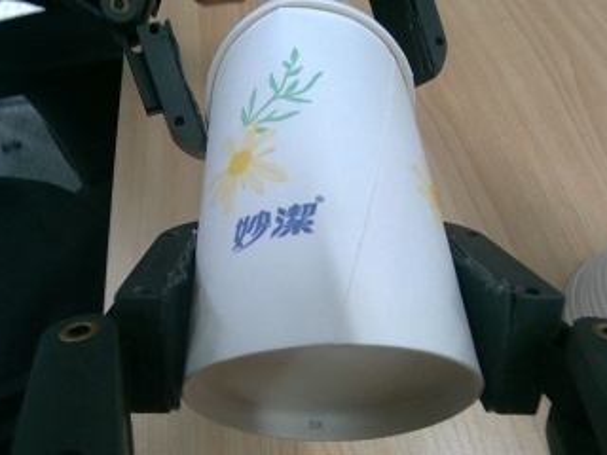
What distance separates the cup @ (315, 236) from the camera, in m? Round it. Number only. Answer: 0.07
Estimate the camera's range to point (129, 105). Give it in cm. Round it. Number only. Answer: 30
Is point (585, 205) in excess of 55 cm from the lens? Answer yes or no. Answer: No.
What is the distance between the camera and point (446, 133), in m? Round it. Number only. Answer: 0.28
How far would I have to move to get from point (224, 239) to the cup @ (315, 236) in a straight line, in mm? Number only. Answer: 18
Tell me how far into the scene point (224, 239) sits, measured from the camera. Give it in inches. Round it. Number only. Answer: 3
